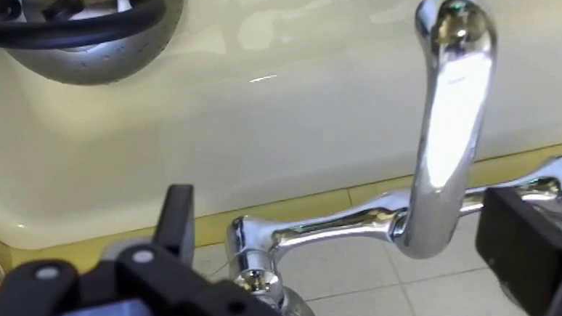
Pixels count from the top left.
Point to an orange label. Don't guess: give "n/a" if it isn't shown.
n/a
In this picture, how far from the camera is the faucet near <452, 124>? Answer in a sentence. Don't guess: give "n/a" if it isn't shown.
Along the camera's viewing axis, the faucet near <452, 124> is 0.241 meters out.
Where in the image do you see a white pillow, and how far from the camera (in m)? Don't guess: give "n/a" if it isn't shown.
n/a
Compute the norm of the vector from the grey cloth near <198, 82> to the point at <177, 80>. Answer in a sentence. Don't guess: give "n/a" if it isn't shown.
n/a
